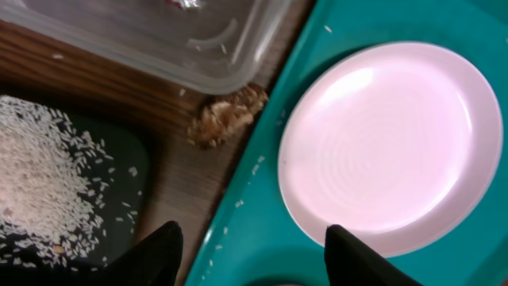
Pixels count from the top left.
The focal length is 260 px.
**How far is the white plate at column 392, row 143 laterally from where the fingertips are? Answer in a sentence.**
My estimate is 124 millimeters to the right.

**How much space is there between your fingertips and the teal tray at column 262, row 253? Answer in a sentence.**
It's 178 millimeters.

**Find the depth of the white plate. Tell me briefly.**
Around 229 millimeters.

